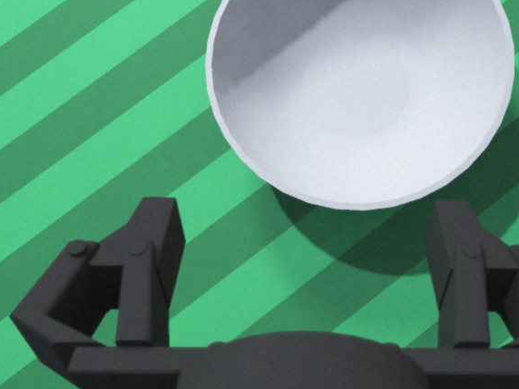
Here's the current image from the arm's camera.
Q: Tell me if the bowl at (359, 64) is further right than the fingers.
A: Yes
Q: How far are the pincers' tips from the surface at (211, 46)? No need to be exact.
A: About 125mm
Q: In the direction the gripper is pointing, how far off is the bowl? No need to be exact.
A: About 140mm
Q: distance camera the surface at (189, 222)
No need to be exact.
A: About 274mm
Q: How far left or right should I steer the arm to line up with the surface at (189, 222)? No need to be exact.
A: 64mm to the left
